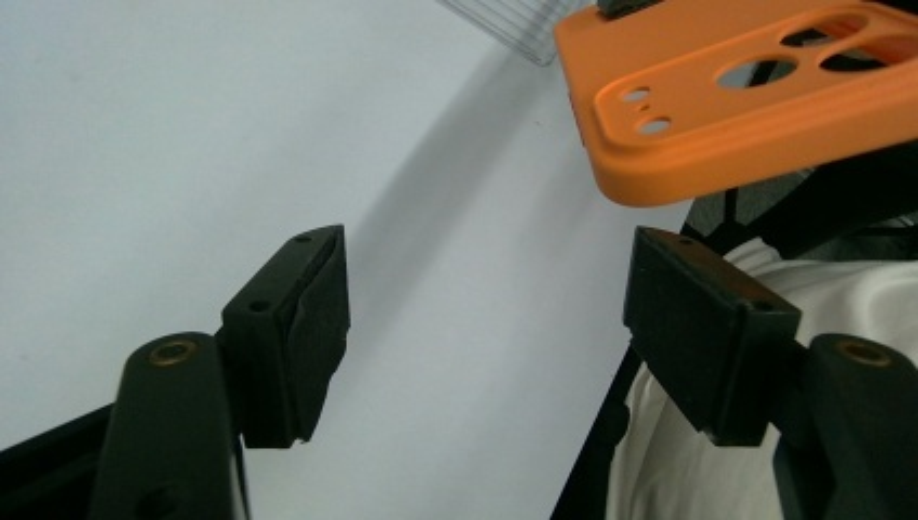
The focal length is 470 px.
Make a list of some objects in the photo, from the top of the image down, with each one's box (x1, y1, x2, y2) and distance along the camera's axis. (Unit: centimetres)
- orange plastic holder: [554, 0, 918, 206]; 11.5 cm
- white cloth: [606, 240, 918, 520]; 28.9 cm

